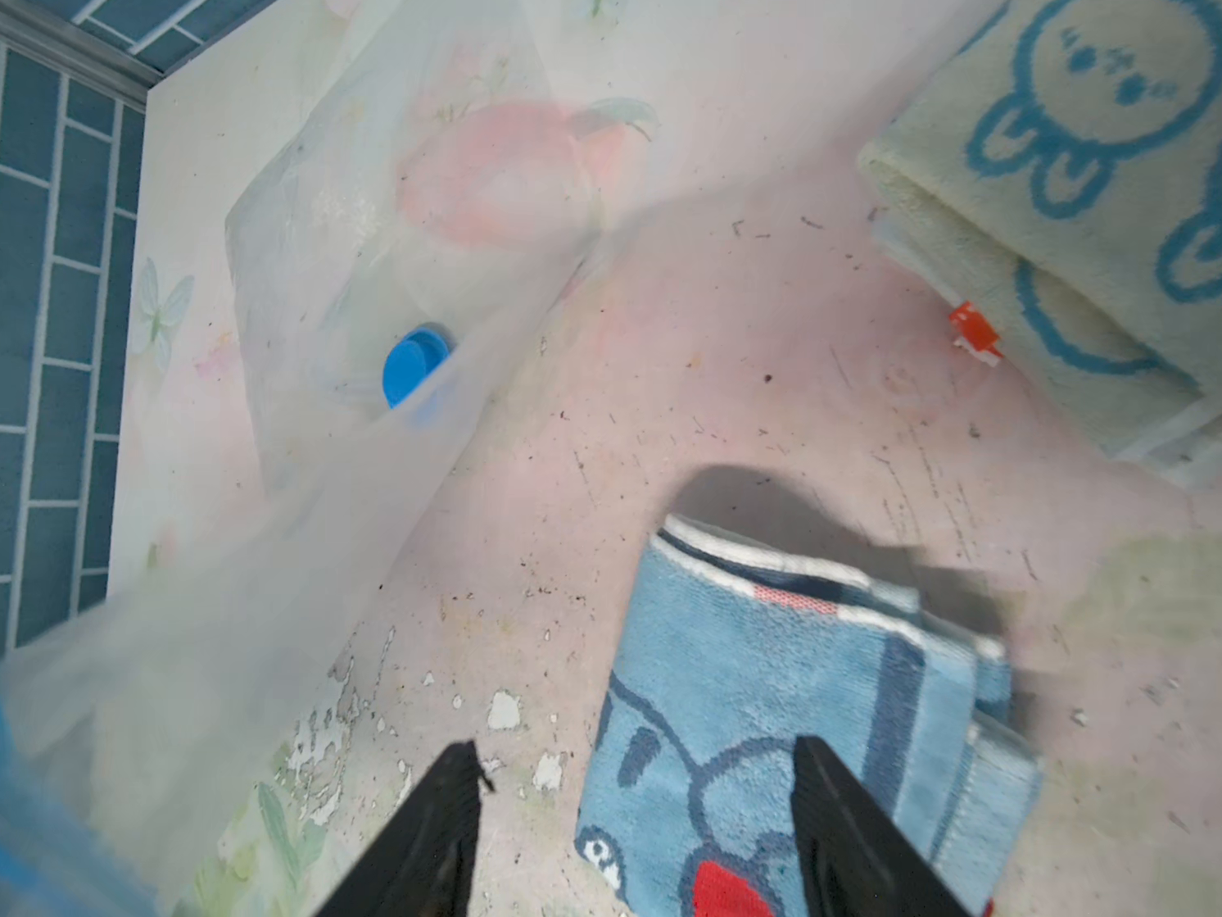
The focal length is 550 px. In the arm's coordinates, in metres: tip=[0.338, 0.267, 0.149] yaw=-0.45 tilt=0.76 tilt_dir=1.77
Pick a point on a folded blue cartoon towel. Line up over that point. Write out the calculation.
Folded blue cartoon towel: pixel (788, 705)
Where the gripper would land: (783, 645)
Error right in the image ≈ 0.000 m
Error up in the image ≈ -0.020 m
Image right, in the arm's axes = (cos(yaw), sin(yaw)) = (cos(-0.45), sin(-0.45)) = (0.900, -0.435)
Image up, in the arm's axes = (-sin(yaw), cos(yaw)) = (0.435, 0.900)
Move = error right * image right + error up * image up = 0.000 * (0.900, -0.435) + (-0.020) * (0.435, 0.900) = (-0.009, -0.018) m
New position = tip + move = (0.338, 0.267) + (-0.009, -0.018) = (0.329, 0.249) m
Length of the move = sqrt((-0.009)^2 + (-0.018)^2) = 0.02012 m
Lined up before the move (within 0.02 m)? 0.02012 >= 0.02, so no
